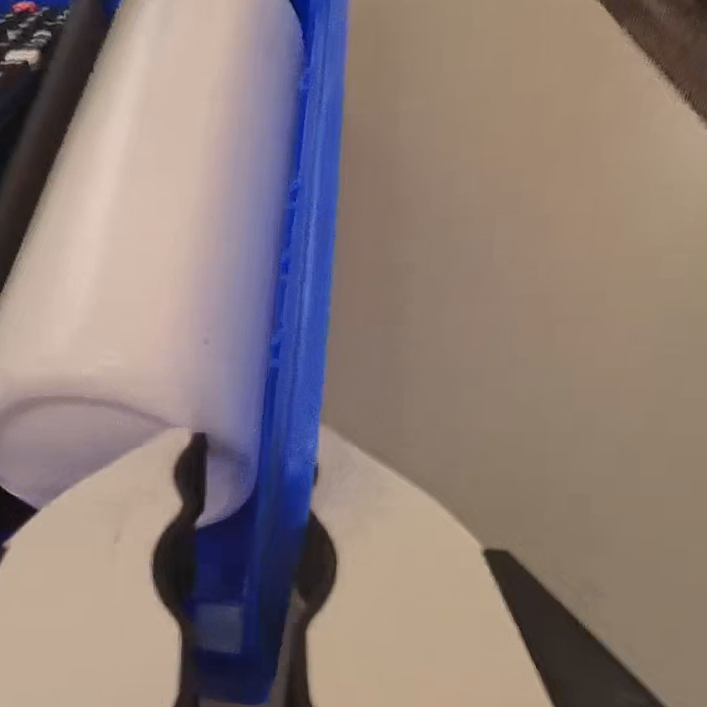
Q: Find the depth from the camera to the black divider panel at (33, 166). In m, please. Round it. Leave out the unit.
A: 0.17
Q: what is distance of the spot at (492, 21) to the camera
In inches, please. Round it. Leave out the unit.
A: 15
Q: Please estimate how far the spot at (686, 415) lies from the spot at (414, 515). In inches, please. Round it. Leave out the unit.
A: 6
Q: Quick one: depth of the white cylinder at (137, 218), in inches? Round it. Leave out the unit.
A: 6
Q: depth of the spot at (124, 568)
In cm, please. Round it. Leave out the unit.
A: 8
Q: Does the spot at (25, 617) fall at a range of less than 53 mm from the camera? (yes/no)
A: No.
